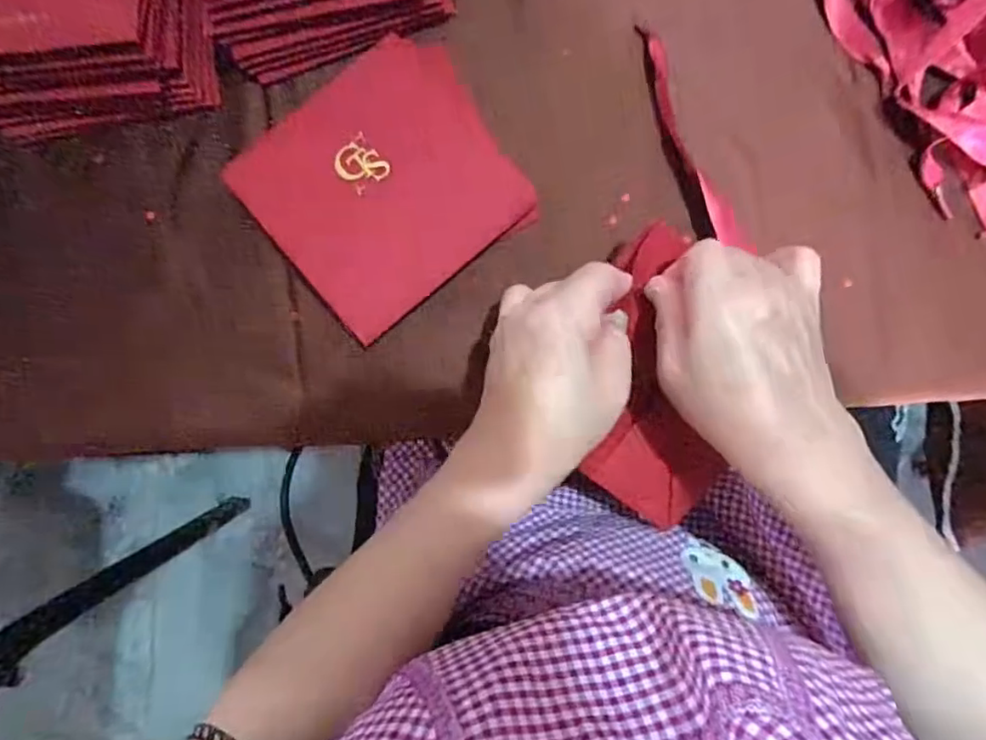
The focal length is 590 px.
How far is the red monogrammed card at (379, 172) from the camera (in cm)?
36.9
